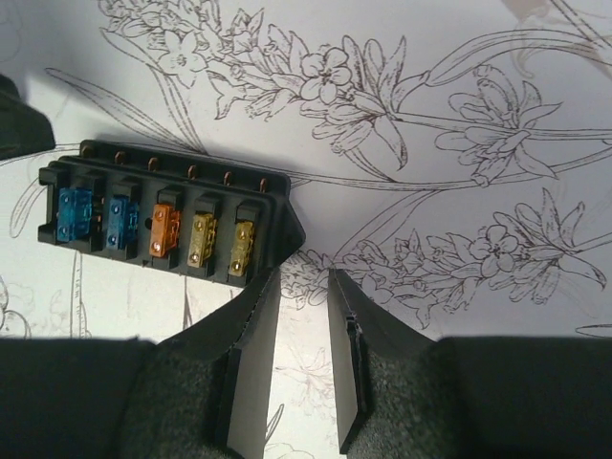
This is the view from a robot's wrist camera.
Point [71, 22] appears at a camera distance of 162 millimeters.
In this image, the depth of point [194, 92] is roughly 161 millimeters.
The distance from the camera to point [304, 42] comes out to 151 millimeters.
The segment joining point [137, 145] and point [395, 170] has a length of 115 millimeters.
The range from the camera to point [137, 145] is 169 millimeters.
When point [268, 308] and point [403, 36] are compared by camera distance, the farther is point [403, 36].
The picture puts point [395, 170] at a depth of 156 millimeters.
